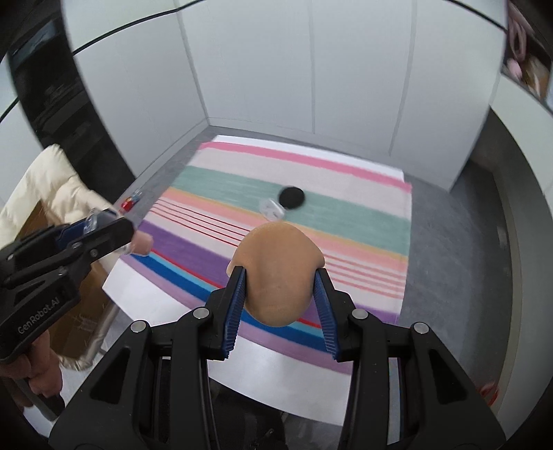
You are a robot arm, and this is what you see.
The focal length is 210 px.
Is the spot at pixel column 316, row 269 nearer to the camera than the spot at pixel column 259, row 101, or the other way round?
the spot at pixel column 316, row 269
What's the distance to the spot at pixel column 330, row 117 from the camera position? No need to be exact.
105 centimeters
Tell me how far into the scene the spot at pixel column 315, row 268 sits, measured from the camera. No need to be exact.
12 centimeters
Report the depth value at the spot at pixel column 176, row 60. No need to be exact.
100 centimeters
